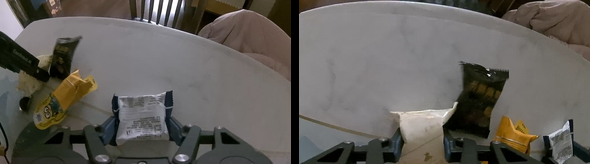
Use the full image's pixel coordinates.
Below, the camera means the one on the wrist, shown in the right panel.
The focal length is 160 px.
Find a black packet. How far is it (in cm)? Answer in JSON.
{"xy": [479, 98], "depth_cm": 15.0}
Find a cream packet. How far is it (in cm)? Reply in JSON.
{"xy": [421, 133], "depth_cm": 12.3}
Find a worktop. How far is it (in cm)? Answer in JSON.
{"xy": [373, 53], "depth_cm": 19.1}
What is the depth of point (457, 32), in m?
0.199
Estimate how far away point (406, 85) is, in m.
0.184
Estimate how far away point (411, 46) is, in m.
0.193
